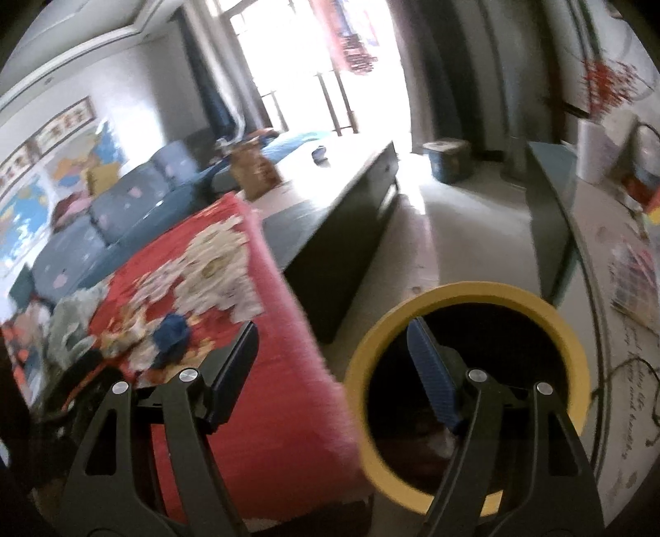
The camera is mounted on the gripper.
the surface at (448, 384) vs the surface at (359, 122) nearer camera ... surface at (448, 384)
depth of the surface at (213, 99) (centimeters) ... 209
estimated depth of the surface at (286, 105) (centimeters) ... 236
